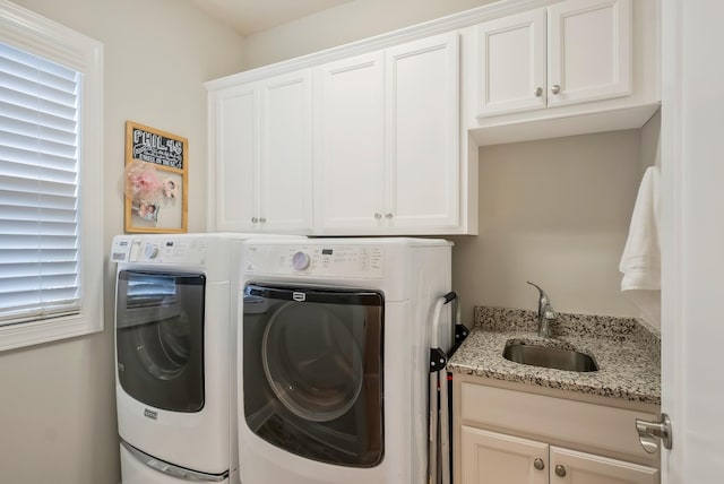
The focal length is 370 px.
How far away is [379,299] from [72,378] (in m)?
1.57

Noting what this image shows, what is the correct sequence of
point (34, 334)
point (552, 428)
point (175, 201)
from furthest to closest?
point (175, 201) > point (34, 334) > point (552, 428)

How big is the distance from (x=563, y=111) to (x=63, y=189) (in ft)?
7.33

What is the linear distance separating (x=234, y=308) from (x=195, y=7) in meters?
1.97

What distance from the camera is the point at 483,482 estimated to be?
1.41 metres

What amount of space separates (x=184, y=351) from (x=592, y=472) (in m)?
1.57

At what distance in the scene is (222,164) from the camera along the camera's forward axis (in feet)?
7.77

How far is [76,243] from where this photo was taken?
5.74 ft

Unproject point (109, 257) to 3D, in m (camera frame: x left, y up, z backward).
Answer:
(1.28, -0.08, -1.88)

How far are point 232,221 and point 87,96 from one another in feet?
3.07

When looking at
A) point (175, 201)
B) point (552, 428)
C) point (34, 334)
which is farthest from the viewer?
point (175, 201)

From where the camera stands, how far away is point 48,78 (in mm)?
1655

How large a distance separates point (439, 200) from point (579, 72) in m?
0.75

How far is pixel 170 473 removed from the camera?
1.58m

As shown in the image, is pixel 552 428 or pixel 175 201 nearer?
pixel 552 428

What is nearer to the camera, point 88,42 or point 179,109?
point 88,42

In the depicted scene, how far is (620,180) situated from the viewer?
1.76 meters

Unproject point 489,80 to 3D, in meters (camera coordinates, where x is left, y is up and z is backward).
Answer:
(-0.57, 0.72, -1.65)

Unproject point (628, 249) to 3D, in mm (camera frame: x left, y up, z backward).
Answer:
(-1020, -28, -1419)

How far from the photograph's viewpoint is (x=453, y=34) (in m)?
1.71

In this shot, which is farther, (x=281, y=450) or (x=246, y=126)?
(x=246, y=126)

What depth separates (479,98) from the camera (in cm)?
167

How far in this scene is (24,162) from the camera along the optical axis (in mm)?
1573
